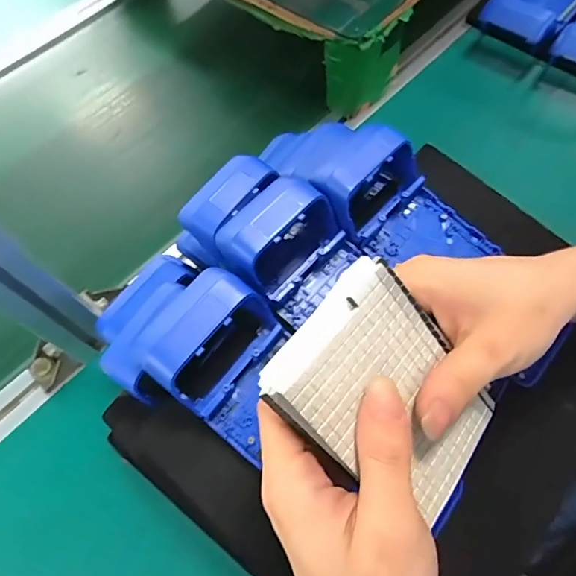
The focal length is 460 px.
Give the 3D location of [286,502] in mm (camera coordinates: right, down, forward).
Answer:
(0, 92, 198)

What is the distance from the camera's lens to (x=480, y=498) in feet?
1.405

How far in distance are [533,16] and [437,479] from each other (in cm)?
54.9

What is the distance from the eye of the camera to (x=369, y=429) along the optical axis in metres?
0.200

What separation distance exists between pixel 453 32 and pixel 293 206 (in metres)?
0.465

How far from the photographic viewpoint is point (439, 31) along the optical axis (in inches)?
24.22

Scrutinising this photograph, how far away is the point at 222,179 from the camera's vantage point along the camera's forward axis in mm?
353

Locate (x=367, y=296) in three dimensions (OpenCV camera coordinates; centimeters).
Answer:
(3.8, 0.4, 21.6)

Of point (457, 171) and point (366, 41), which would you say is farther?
point (366, 41)

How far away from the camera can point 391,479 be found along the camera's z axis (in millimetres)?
190

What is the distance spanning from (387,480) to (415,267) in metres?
0.108

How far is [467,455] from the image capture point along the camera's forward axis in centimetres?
23.8

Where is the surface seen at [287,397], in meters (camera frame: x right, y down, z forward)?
(0.000, 0.047, 0.197)

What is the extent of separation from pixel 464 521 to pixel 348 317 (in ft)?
1.067

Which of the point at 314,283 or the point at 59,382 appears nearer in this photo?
the point at 314,283

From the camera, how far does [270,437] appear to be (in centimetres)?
20.9

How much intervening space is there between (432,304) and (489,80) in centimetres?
45.4

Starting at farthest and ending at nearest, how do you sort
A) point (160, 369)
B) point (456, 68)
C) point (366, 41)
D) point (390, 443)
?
1. point (456, 68)
2. point (366, 41)
3. point (160, 369)
4. point (390, 443)

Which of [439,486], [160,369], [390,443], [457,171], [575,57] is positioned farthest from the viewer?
[575,57]

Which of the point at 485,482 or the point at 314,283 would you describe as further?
the point at 485,482

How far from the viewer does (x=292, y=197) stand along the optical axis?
12.96 inches

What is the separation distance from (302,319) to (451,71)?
0.425 metres

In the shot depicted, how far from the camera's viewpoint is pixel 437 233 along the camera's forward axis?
371mm
